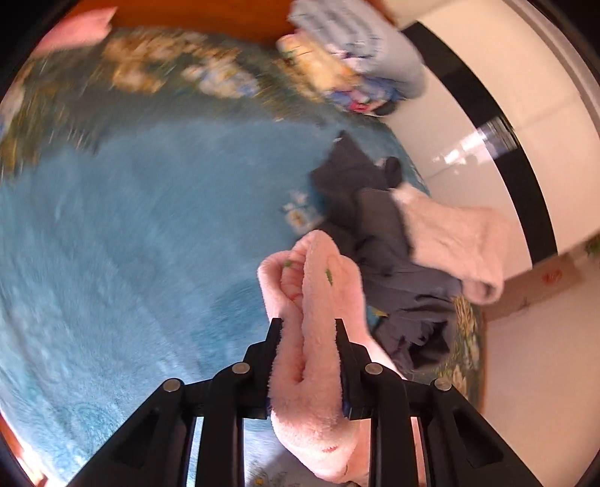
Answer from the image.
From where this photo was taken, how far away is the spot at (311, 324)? approximately 9.7cm
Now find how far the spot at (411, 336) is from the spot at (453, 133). approximately 157.2cm
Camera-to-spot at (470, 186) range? approximately 128.6cm
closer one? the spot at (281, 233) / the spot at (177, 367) the spot at (177, 367)
